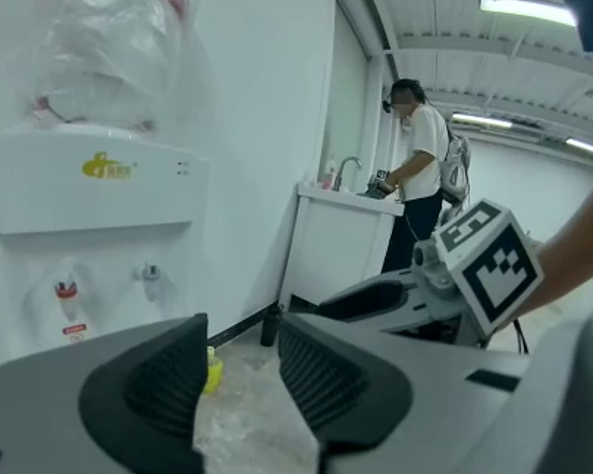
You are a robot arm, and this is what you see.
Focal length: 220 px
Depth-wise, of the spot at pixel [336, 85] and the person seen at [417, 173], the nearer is the person seen at [417, 173].
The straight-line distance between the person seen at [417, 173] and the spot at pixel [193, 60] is 129 centimetres.
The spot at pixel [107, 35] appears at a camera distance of 14 centimetres.
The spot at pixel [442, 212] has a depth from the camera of 133 centimetres.
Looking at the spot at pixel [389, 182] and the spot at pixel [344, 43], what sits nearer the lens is the spot at pixel [389, 182].
